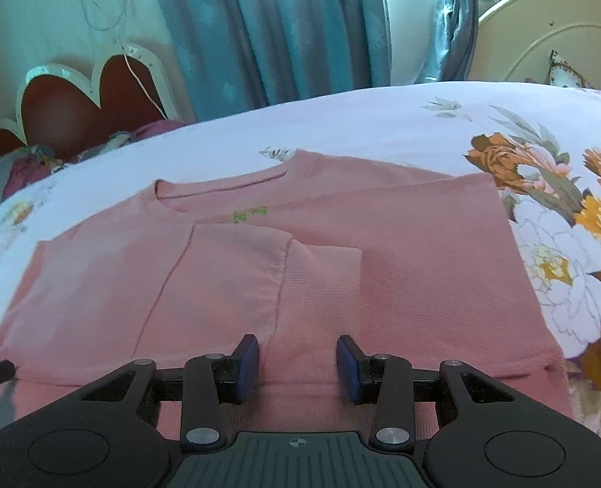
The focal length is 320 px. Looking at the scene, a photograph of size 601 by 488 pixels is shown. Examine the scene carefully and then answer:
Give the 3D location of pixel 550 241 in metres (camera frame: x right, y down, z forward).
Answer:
(0.202, -0.006, 0.205)

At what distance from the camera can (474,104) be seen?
371mm

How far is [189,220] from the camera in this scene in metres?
0.29

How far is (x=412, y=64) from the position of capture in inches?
43.28

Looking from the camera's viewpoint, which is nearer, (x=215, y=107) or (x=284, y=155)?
(x=284, y=155)

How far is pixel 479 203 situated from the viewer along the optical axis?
23.6 cm

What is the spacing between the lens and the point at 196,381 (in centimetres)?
7.9

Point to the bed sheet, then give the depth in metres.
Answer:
(384, 112), 0.388 metres

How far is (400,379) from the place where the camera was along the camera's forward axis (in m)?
0.08

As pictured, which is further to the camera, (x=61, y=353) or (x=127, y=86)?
(x=127, y=86)

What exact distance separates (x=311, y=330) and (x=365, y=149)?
0.23 metres

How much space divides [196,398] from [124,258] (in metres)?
0.24

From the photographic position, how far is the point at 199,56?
1085mm

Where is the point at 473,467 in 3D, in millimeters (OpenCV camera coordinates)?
(31, 39, 41)

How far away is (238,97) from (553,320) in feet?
4.21

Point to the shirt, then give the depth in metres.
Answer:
(254,277), 0.216 metres

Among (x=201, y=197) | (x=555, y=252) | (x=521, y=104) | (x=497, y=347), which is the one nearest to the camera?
(x=497, y=347)

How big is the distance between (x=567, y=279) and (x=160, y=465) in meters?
0.26

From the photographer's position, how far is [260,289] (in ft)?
0.67
